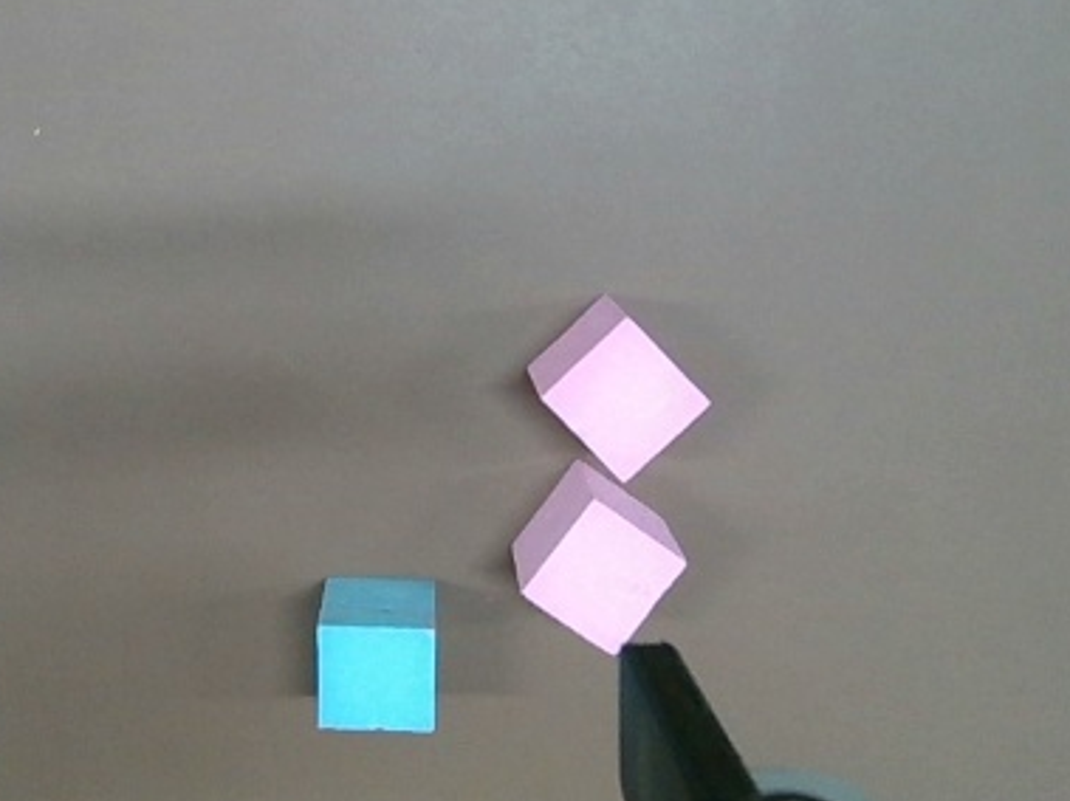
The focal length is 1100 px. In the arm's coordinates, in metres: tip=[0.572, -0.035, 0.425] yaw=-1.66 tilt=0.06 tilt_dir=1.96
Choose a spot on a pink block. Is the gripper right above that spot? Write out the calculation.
Pink block: at (597, 557)
Spot straight below the gripper: (389, 261)
Gap right in the picture ≈ 0.104 m
Gap up in the picture ≈ -0.142 m
Picture right, in the arm's axes = (cos(yaw), sin(yaw)) = (cos(-1.66), sin(-1.66)) = (-0.089, -0.996)
Picture up, in the arm's axes = (-sin(yaw), cos(yaw)) = (0.996, -0.089)
Move = gap right * picture right + gap up * picture up = 0.104 * (-0.089, -0.996) + (-0.142) * (0.996, -0.089) = (-0.151, -0.091) m
Target = tip + move = (0.572, -0.035) + (-0.151, -0.091) = (0.421, -0.126) m
Length of the move = sqrt((-0.151)^2 + (-0.091)^2) = 0.176 m
Lined up (within 0.02 m)? 0.176 >= 0.02, so no
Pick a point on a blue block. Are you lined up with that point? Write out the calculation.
Blue block: at (376, 624)
Spot straight below the gripper: (389, 261)
Gap right in the picture ≈ -0.007 m
Gap up in the picture ≈ -0.183 m
Picture right, in the arm's axes = (cos(yaw), sin(yaw)) = (cos(-1.66), sin(-1.66)) = (-0.089, -0.996)
Picture up, in the arm's axes = (-sin(yaw), cos(yaw)) = (0.996, -0.089)
Move = gap right * picture right + gap up * picture up = -0.007 * (-0.089, -0.996) + (-0.183) * (0.996, -0.089) = (-0.182, 0.023) m
Target = tip + move = (0.572, -0.035) + (-0.182, 0.023) = (0.390, -0.012) m
Length of the move = sqrt((-0.182)^2 + 0.023^2) = 0.183 m
Lined up (within 0.02 m)? 0.183 >= 0.02, so no
